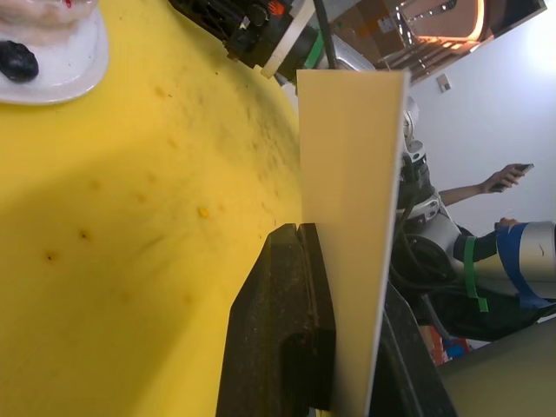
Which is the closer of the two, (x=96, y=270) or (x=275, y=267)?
(x=275, y=267)

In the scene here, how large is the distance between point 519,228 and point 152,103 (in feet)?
1.081

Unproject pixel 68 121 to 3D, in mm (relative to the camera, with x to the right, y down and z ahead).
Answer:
(-90, -37, 144)

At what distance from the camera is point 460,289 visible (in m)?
0.353

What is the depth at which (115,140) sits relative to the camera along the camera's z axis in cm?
16.1

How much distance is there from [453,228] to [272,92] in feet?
0.818

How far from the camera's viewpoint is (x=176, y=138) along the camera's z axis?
203 millimetres

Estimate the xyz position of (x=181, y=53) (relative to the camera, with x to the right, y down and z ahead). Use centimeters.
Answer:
(-7.1, -11.3, 24.7)

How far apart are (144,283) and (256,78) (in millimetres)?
274

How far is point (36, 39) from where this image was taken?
127mm

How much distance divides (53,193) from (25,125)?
0.029 m

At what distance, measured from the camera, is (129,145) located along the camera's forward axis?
16.7cm

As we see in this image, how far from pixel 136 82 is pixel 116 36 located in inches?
1.19

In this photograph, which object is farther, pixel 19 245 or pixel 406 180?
pixel 406 180

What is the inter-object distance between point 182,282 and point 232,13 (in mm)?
223

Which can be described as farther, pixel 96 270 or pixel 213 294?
pixel 213 294

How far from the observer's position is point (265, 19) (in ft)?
0.900

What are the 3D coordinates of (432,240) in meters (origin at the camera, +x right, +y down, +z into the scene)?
(0.166, 0.034, 0.368)

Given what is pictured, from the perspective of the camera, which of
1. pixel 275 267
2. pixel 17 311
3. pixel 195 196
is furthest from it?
pixel 195 196

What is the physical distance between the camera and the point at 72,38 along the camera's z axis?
146 mm

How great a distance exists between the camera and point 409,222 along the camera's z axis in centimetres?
38.1

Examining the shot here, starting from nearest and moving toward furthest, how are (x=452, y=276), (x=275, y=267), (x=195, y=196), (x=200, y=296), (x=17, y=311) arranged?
(x=275, y=267), (x=17, y=311), (x=200, y=296), (x=195, y=196), (x=452, y=276)

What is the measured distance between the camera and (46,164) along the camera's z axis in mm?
127
